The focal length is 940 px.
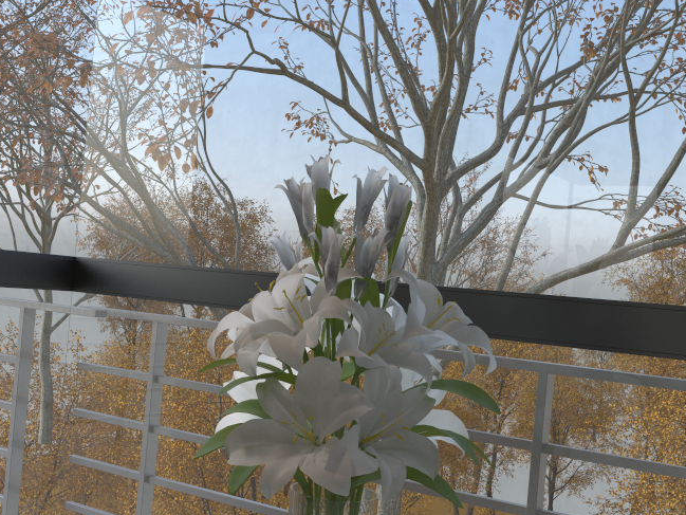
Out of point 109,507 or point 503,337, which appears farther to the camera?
point 109,507

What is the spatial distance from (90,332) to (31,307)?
2.72 metres

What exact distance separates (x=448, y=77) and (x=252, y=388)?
11.3m

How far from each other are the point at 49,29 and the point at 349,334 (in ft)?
14.2

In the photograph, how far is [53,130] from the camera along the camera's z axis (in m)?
14.0

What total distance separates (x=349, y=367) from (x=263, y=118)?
3099mm

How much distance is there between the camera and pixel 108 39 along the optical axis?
12301 mm

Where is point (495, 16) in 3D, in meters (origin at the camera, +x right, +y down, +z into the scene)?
(0.66, -1.04, 4.13)

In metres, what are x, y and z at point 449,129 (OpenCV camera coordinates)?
(1.57, -1.89, 14.04)

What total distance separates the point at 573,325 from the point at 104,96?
399 centimetres

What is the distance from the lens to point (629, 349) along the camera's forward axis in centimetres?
170

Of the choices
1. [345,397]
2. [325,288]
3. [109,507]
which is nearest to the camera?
[345,397]

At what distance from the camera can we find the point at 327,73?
452 centimetres

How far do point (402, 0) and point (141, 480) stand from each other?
4192mm

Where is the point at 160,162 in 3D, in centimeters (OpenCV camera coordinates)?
(-229, -119, 1165)

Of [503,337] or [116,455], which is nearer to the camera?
[503,337]

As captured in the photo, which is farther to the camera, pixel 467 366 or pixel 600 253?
pixel 600 253

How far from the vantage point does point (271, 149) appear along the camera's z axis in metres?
4.65

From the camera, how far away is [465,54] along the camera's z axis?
52.1 feet

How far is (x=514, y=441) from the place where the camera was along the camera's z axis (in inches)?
219

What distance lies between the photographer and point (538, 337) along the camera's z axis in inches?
70.4

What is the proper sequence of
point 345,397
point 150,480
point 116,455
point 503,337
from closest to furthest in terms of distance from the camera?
1. point 345,397
2. point 503,337
3. point 150,480
4. point 116,455

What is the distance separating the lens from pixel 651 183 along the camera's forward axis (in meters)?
3.56
